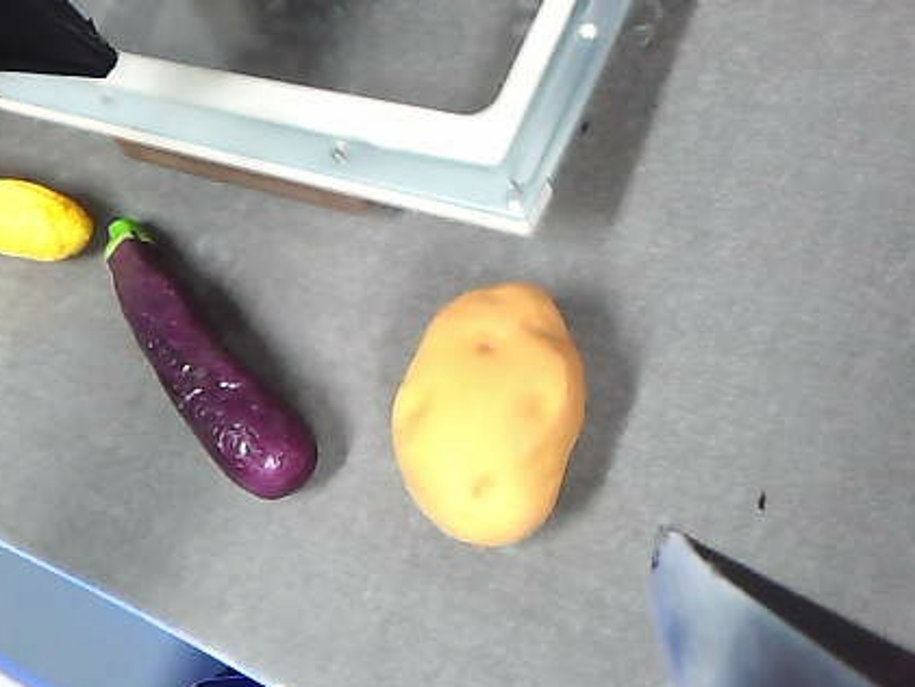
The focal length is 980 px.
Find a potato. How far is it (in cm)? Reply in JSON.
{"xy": [494, 392], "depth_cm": 32.1}
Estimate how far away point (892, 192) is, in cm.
35.0
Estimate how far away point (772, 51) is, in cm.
38.3
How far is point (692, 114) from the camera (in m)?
0.388
